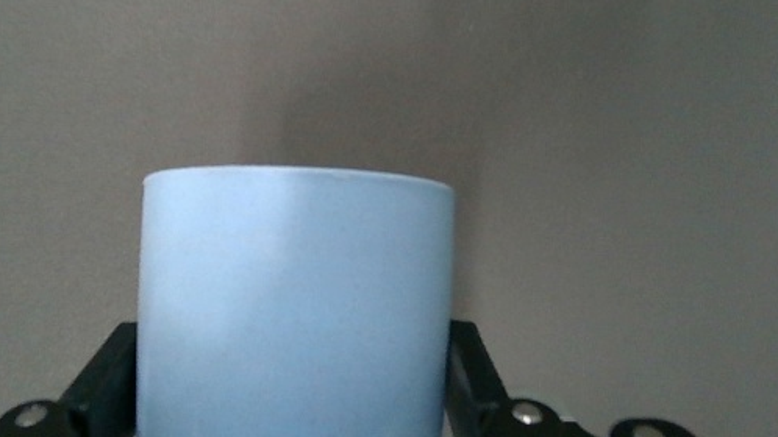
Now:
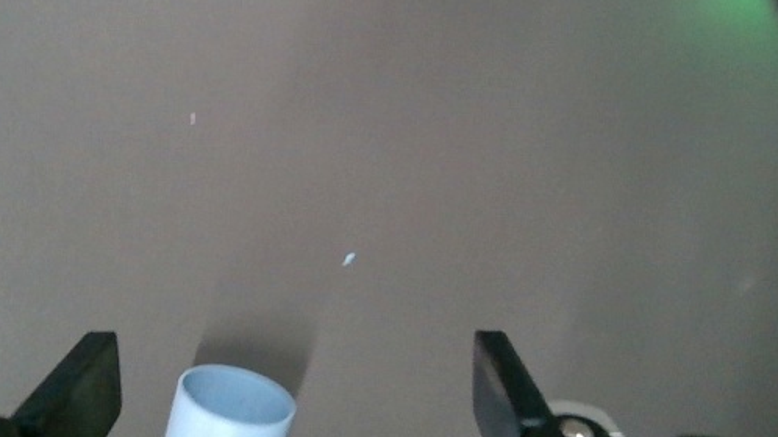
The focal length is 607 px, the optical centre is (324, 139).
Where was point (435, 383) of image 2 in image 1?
[688, 173]
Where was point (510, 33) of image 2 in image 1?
out of view
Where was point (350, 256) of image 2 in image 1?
out of view
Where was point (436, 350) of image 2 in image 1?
[675, 113]
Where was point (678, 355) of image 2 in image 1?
out of view
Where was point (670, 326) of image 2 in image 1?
out of view
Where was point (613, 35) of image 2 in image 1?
out of view
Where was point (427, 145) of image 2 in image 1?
out of view
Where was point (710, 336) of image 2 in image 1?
out of view
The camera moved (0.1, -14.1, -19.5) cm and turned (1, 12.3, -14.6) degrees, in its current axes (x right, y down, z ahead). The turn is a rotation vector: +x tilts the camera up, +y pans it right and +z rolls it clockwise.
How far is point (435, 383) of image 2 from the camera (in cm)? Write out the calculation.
Same point in image 1: (688, 173)
Lens distortion: small
Without the rotation = (688, 173) rotated by (-1, -12.3, 14.6) degrees = (512, 247)
Shift in y = 247 − 383 = -136 px
Pixels from centre = 247 − 139 = 108 px
Depth = (focal length × move down − pixels from centre × move ahead) / shift = (607 × (-14.1) − 108 × (-19.5)) / (-136) = (-8558.7 − (-2106)) / (-136) = -6452.7 / (-136) = 47.4 cm
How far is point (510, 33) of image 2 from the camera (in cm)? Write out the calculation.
Same point in image 1: out of view, so can't triangulate
Depth by eye ≈ 49.9 cm
